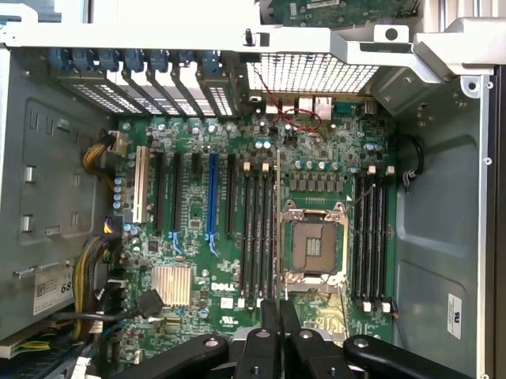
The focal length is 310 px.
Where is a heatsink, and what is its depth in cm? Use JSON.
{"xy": [171, 280], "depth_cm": 34.9}
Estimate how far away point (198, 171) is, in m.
0.35
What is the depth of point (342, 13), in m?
0.33
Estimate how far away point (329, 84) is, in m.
0.30
